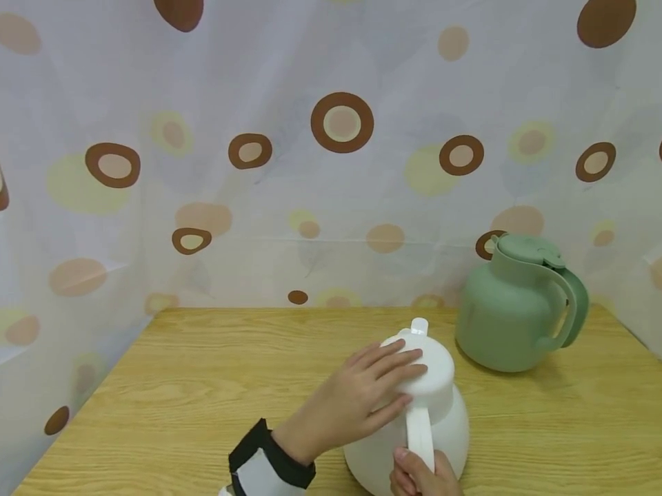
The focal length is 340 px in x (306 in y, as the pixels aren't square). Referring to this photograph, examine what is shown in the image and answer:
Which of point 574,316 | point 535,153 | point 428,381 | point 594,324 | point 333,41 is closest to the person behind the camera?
point 428,381

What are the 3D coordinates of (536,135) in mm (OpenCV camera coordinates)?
(339, -205, 533)

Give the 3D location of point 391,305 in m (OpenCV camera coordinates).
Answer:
(0.138, 0.143, 0.755)

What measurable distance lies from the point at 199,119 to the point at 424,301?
0.569 meters

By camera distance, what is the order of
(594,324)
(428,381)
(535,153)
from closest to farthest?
(428,381) < (535,153) < (594,324)

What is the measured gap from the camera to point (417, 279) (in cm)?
70.6

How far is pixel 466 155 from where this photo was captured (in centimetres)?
55.5

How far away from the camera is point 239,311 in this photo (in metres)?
0.768

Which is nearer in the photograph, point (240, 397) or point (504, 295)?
point (504, 295)

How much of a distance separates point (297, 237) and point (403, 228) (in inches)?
8.09

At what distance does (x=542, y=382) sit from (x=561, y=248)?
0.964 feet

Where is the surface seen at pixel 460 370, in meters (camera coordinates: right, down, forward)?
(0.229, 0.242, 0.585)

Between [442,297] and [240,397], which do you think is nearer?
[240,397]

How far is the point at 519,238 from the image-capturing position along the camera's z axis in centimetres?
51.2

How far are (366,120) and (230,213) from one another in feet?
1.010

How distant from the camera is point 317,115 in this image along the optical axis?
0.546 m

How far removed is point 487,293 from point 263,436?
0.392 m

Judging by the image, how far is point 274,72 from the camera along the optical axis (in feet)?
1.668

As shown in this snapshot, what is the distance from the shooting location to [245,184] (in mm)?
621

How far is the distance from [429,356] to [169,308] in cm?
62.5

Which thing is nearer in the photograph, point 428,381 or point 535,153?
point 428,381

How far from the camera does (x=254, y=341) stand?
68.7 centimetres

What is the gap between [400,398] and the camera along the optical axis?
33.6cm
